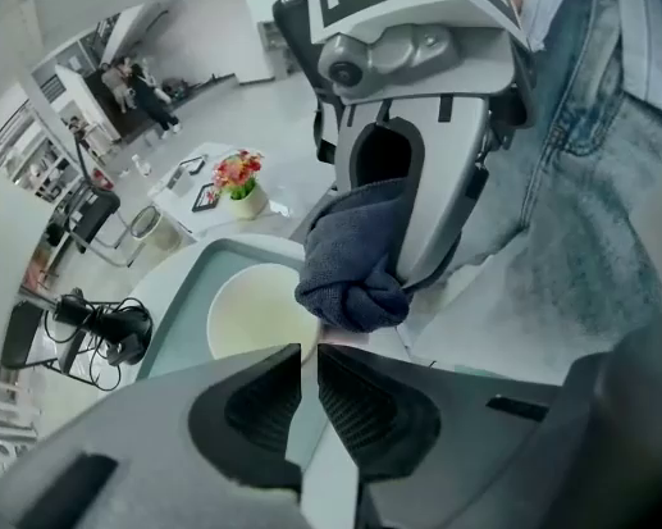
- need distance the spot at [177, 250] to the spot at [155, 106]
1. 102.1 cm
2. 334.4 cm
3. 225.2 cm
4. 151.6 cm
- 2
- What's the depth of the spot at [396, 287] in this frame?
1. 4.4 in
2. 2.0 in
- 1
